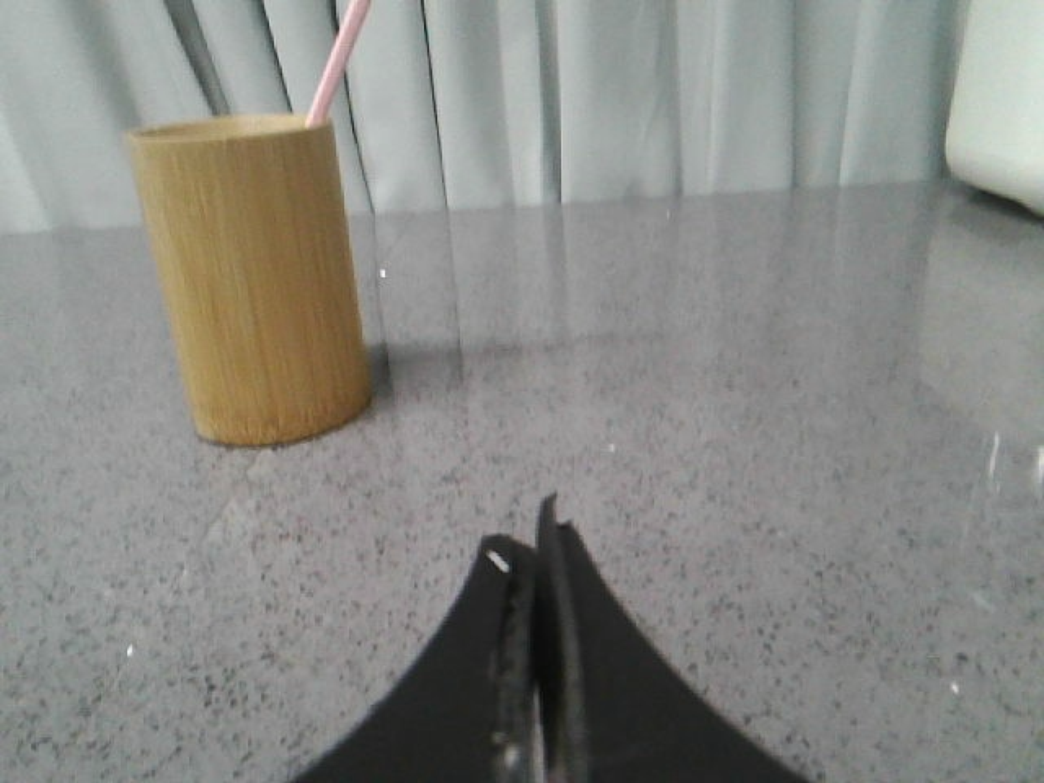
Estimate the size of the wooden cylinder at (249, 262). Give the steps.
Actual span: about 14.8 cm
Endpoints: (228, 118), (277, 442)
Span in the image = sqrt((277 - 228)^2 + (442 - 118)^2) = 328 px
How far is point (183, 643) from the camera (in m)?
0.239
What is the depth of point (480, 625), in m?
0.086
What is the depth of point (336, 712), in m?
0.212
